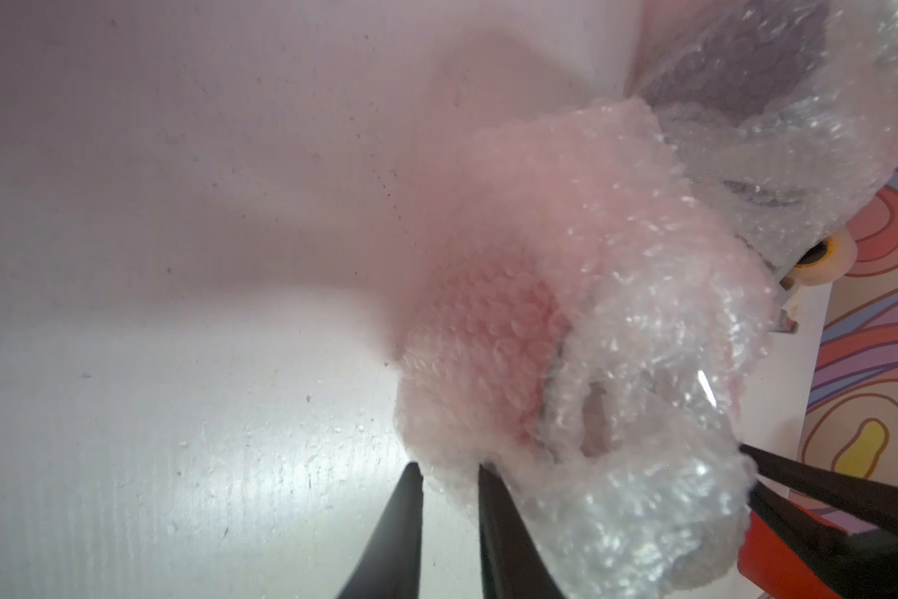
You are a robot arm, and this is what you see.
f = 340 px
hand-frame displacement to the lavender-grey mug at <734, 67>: right by 13.3 cm, up by 10.6 cm and forward by 12.0 cm
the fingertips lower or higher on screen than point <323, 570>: higher
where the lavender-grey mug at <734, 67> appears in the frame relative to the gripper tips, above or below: above
